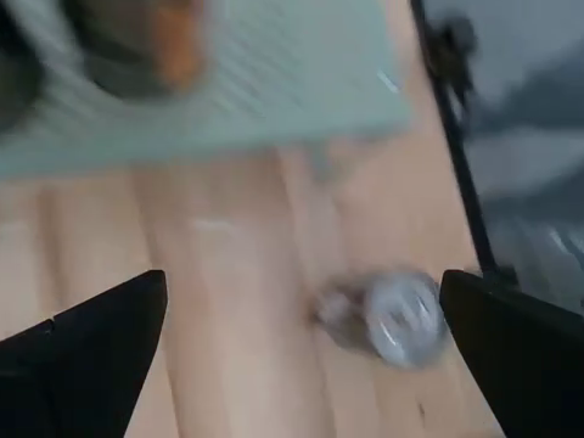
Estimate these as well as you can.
the depth at the spot at pixel x=314, y=155? (Unit: mm) Answer: ~422mm
the depth at the spot at pixel x=248, y=179? (Unit: mm) Answer: ~397mm
the depth at the spot at pixel x=134, y=331? (Unit: mm) Answer: ~84mm
